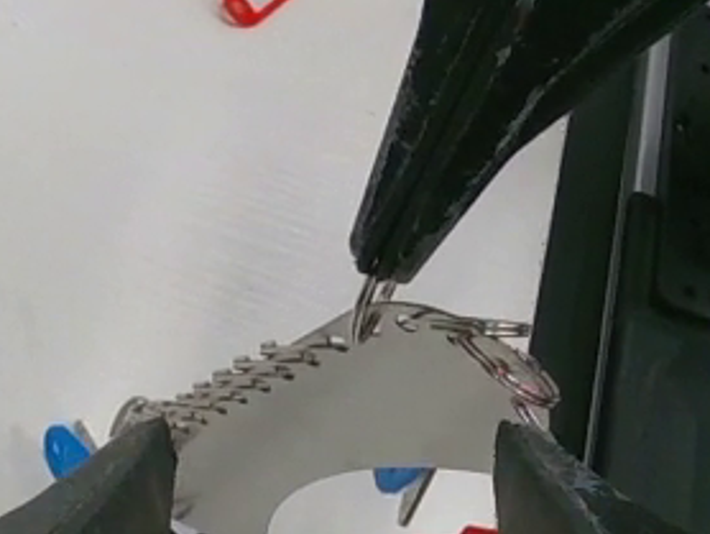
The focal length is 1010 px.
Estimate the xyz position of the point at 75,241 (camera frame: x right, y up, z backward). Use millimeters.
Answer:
(-106, 9, -379)

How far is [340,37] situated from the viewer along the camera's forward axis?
473mm

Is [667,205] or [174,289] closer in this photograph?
[174,289]

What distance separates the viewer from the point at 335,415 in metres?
0.204

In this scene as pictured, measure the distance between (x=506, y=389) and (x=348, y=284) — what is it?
0.222m

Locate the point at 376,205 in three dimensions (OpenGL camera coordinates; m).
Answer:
(0.003, 0.009, -0.159)

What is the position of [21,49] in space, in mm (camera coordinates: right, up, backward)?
(-139, 90, -420)

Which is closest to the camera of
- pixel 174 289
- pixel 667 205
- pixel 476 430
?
pixel 476 430

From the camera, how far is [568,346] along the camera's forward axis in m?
0.420

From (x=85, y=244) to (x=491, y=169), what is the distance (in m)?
0.257

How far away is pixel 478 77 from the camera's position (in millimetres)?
144

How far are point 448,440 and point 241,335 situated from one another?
0.188m

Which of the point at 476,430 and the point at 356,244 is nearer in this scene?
the point at 356,244

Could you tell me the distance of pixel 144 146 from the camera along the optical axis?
411 mm

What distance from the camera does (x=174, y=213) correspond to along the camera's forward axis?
1.307ft

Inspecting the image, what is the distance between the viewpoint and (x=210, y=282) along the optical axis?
386mm

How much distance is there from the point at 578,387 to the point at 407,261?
0.265m

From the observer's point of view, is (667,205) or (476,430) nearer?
(476,430)

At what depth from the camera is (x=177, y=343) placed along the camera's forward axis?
0.369 m

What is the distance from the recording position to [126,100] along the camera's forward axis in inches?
16.57

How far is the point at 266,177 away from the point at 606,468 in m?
0.180

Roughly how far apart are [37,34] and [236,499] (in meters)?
0.263

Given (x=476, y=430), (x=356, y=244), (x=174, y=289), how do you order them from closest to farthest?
(x=356, y=244) → (x=476, y=430) → (x=174, y=289)
